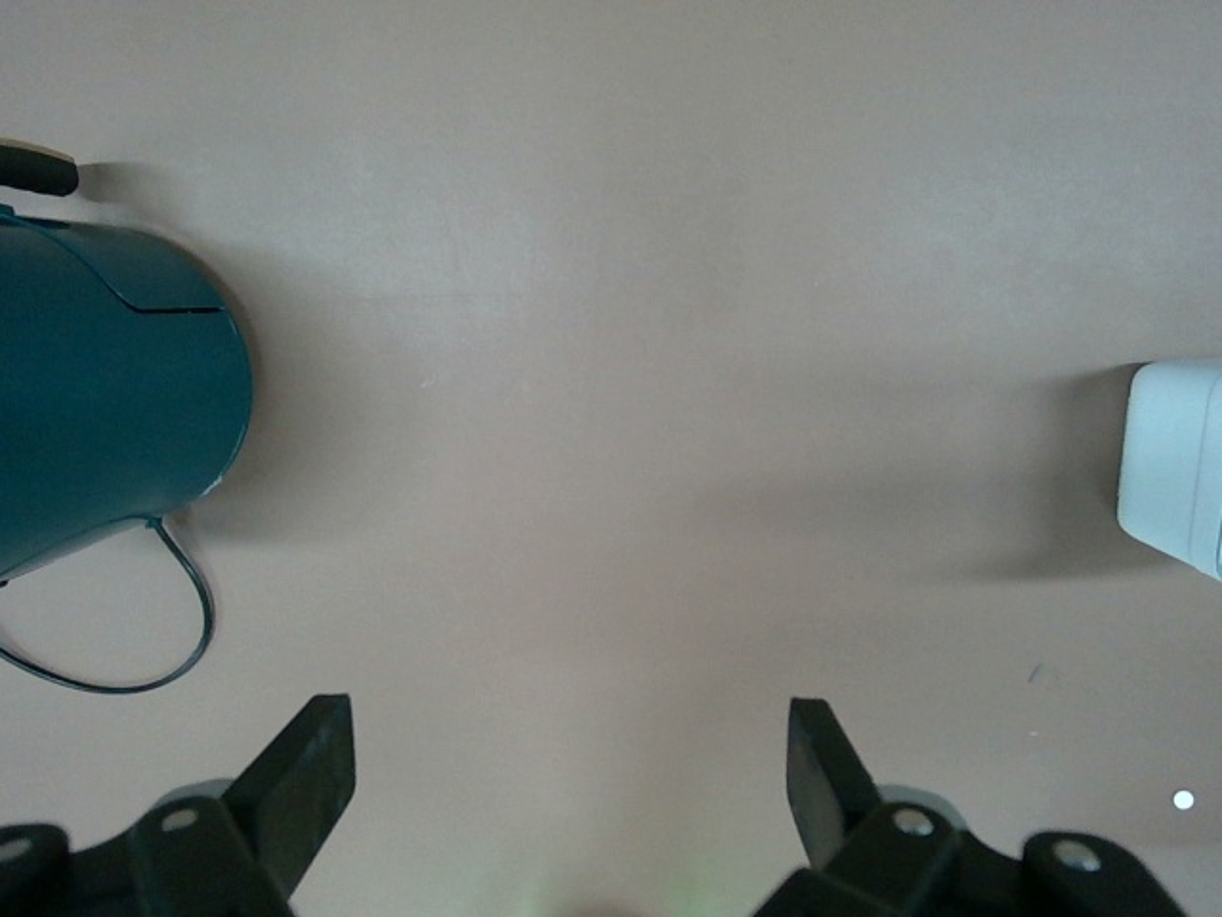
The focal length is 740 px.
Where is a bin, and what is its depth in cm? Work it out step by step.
Location: (1175, 469)
Edge pixels: (1169, 362), (1169, 554)
Apparent size = 554 - 362 = 192 px
Physical size: about 14.0 cm
Depth = focal length * physical size / apparent size = 740 * 14.0 / 192 = 54.0 cm
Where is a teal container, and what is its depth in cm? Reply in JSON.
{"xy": [115, 411], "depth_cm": 43.0}
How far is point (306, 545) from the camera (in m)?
0.621
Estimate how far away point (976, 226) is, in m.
0.557
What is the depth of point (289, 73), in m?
0.543
